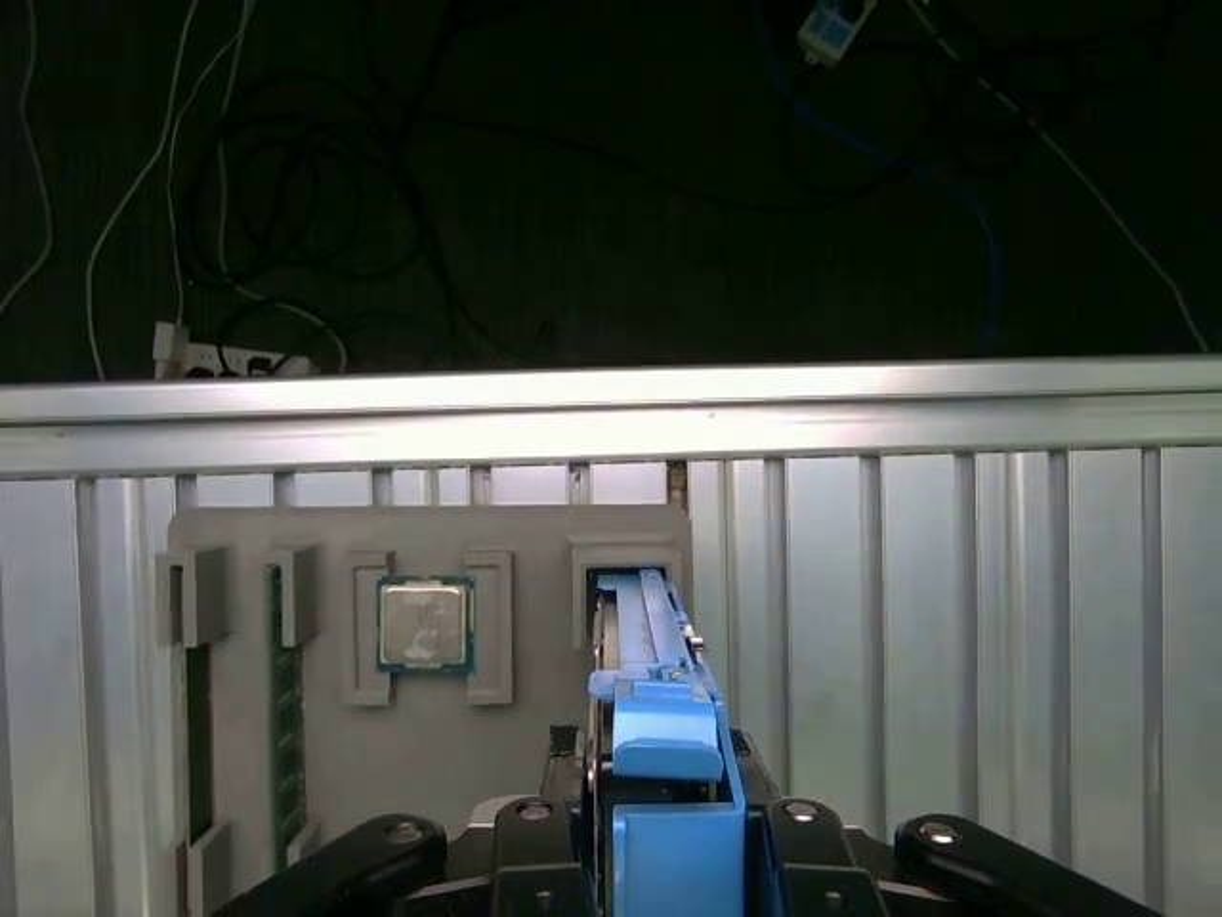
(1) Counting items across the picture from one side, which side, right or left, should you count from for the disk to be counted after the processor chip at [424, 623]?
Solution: left
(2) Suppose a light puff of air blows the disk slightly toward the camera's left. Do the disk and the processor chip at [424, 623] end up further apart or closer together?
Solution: closer together
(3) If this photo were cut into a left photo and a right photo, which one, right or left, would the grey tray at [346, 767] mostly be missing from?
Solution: right
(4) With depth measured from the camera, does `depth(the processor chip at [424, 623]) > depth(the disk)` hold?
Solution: yes
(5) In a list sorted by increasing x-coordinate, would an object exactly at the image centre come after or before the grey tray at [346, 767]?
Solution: after
